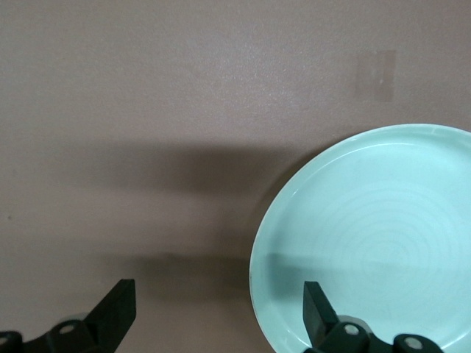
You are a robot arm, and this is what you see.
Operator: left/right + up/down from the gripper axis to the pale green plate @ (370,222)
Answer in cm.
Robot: Right 10 centimeters, then up 3 centimeters
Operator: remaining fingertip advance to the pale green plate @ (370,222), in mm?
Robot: 23 millimeters
